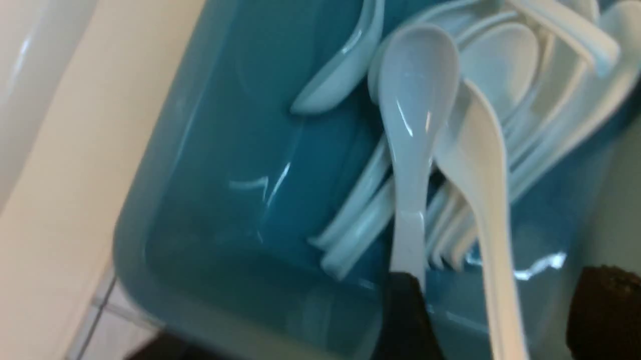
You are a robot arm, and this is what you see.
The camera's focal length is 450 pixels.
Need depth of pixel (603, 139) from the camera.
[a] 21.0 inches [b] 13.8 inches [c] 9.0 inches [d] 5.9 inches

c

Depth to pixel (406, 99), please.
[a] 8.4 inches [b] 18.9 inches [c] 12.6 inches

a

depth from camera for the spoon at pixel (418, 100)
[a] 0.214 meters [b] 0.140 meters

a

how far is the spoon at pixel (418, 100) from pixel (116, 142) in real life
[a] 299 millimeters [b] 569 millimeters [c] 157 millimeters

c

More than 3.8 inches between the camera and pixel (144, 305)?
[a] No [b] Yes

b

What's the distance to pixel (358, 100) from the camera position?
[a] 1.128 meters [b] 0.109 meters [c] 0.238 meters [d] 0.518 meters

c

